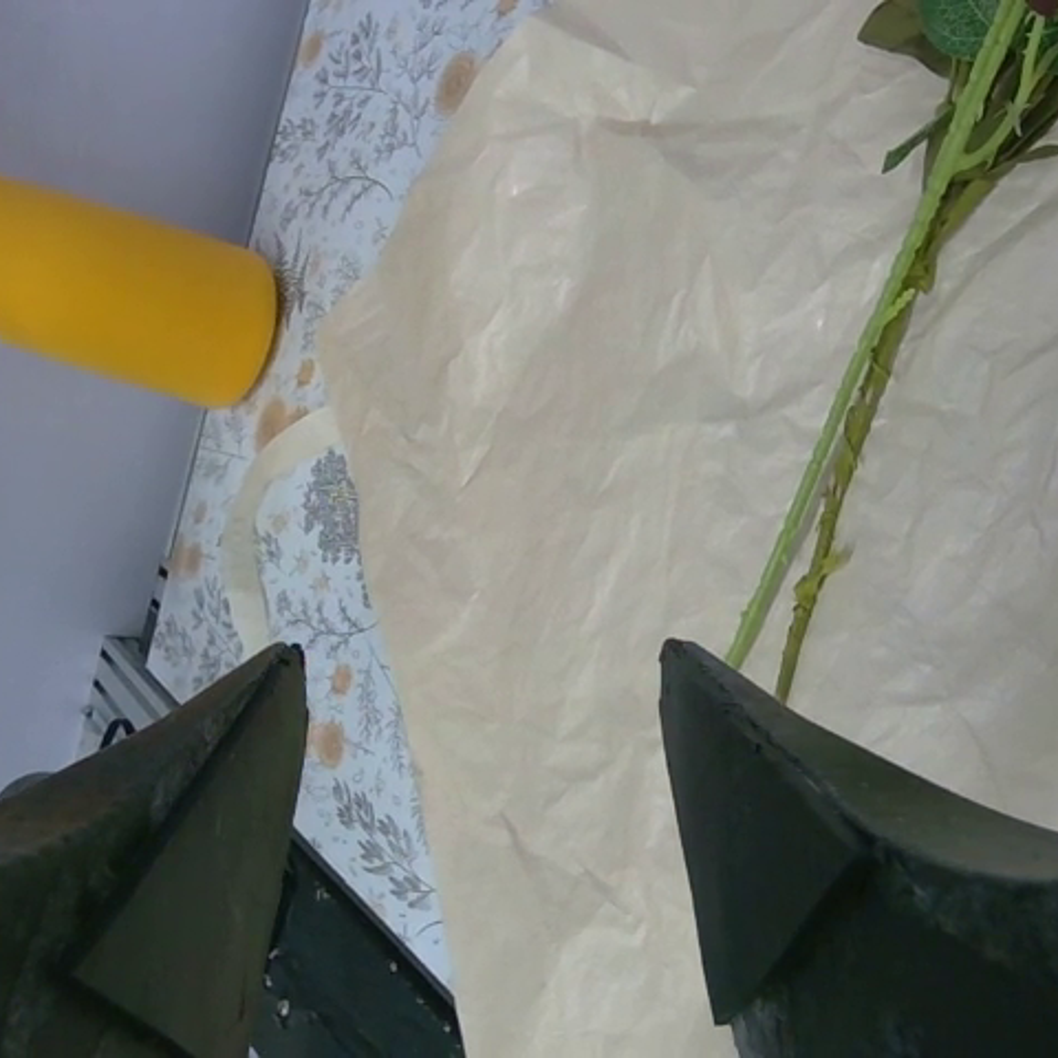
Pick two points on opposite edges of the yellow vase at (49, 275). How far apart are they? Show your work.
True size: about 10.1 cm
Endpoints: (28, 347), (73, 199)
Size in pixels = sqrt((73 - 28)^2 + (347 - 199)^2) = 155 px
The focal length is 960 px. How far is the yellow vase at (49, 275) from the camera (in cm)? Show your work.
Distance from the camera = focal length * true size / size in pixels = 960 * 10.1 / 155 = 62.6 cm
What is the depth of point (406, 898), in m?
0.492
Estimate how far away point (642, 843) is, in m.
0.382
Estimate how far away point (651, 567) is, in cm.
39.8
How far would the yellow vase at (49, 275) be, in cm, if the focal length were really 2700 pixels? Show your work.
Distance from the camera = focal length * true size / size in pixels = 2700 * 10.1 / 155 = 175.9 cm
